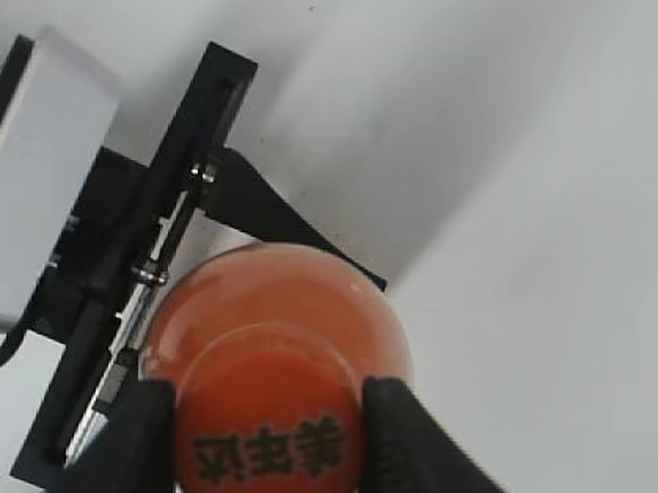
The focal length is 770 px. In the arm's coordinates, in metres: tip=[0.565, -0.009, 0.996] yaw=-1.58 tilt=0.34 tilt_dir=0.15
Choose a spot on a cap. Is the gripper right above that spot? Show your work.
Cap: pixel (267, 457)
Going straight down, the gripper lands at: (271, 440)
Offset right in the picture ≈ 0.000 m
Offset up in the picture ≈ 0.000 m
Picture right, in the arm's axes = (cos(yaw), sin(yaw)) = (cos(-1.58), sin(-1.58)) = (-0.009, -1.000)
Picture up, in the arm's axes = (-sin(yaw), cos(yaw)) = (1.000, -0.009)
Move = offset right · picture right + offset up · picture up = 0.000 · (-0.009, -1.000) + 0.000 · (1.000, -0.009) = (0.000, 0.000) m
New position = tip + move = (0.565, -0.009) + (0.000, 0.000) = (0.565, -0.009) m
Distance to move = √(0.000² + 0.000²) = 0.000 m
Lined up (within 0.02 m)? 0.000 < 0.02, so yes
